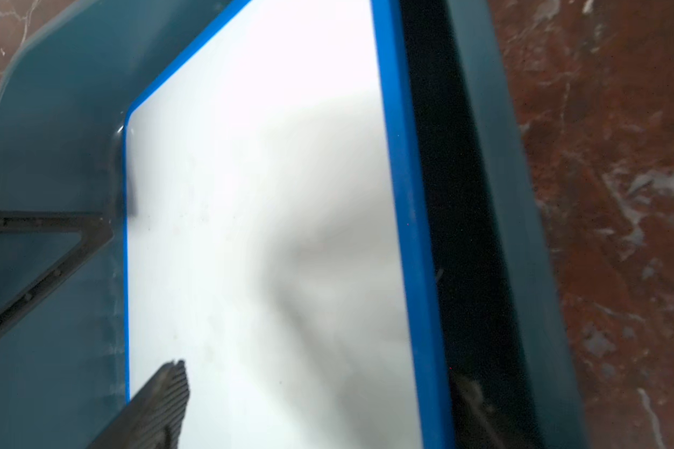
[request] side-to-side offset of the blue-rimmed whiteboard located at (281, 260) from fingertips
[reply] left 0.4 inches
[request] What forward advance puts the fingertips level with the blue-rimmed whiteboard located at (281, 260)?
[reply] ~1.6 inches
